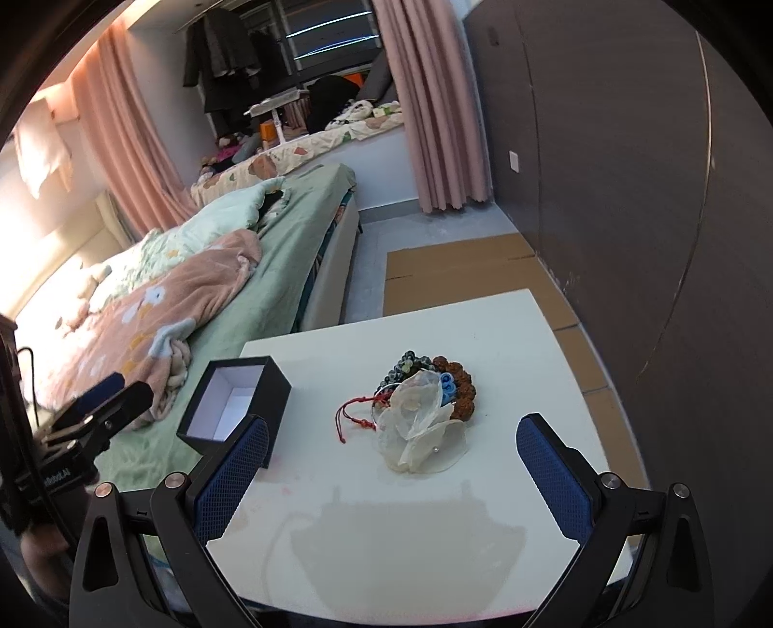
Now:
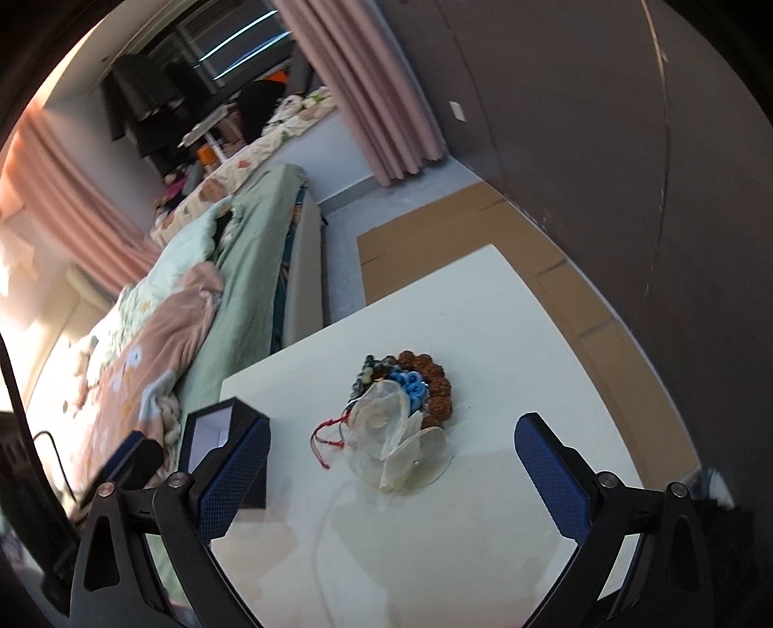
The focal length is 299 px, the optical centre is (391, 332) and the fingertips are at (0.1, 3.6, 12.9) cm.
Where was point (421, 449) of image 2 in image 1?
[443, 437]
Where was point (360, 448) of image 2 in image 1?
[391, 425]
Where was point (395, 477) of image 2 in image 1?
[414, 457]
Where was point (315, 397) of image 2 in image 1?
[344, 377]
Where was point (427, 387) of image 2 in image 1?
[456, 388]
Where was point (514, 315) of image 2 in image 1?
[536, 351]
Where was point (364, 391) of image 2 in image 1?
[404, 378]
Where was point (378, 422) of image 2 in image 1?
[411, 406]
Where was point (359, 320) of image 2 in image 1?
[391, 324]
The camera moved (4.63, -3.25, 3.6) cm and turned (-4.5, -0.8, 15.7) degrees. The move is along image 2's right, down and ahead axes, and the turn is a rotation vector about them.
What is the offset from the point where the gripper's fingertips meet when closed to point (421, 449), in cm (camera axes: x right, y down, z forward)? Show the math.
Same point in image 1: (443, 437)
Lens distortion: small
Without the rotation = (443, 437) rotated by (4.5, 0.8, -15.7) degrees = (469, 394)
Shift in y = 394 - 449 = -55 px
Pixels from centre = 394 - 332 = 62 px
Depth = (focal length * move down - pixels from centre * move ahead) / shift = (299 * (-3.25) - 62 * 3.6) / (-55) = (-971.75 - 223.2) / (-55) = -1194.95 / (-55) = 21.7 cm
Right of the camera ~ 2.4 cm
Down from the camera ~ 9.1 cm
From the fingertips = (right, down, depth) - fingertips = (2.4, 9.1, 21.7) - (0.1, 3.6, 12.9) = (2.3, 5.5, 8.8) cm
Is that point where the fingertips would close? no
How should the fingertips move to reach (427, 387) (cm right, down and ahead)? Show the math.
Same point in image 1: (456, 388)
Lens distortion: small
Without the rotation = (456, 388) rotated by (4.5, 0.8, -15.7) degrees = (469, 344)
Shift in y = 344 - 387 = -43 px
Pixels from centre = 344 - 332 = 12 px
Depth = (focal length * move down - pixels from centre * move ahead) / shift = (299 * (-3.25) - 12 * 3.6) / (-43) = (-971.75 - 43.2) / (-43) = -1014.95 / (-43) = 23.6 cm
Right of the camera = (x - centre x) * depth / focal length = (427 - 391) * 23.6 / 299 = 2.8 cm
Down from the camera = (y - centre y) * depth / focal length = (387 - 332) * 23.6 / 299 = 4.3 cm
From the fingertips = (right, down, depth) - fingertips = (2.8, 4.3, 23.6) - (0.1, 3.6, 12.9) = (2.7, 0.7, 10.7) cm
Is that point where the fingertips would close? no
